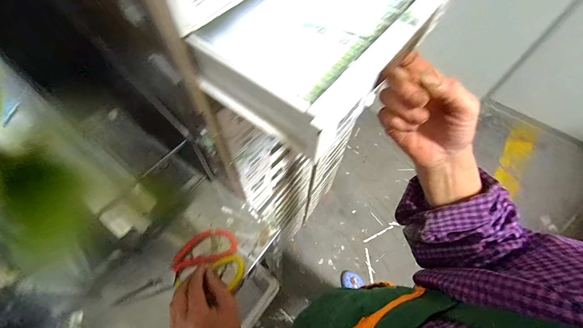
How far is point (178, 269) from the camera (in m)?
0.38
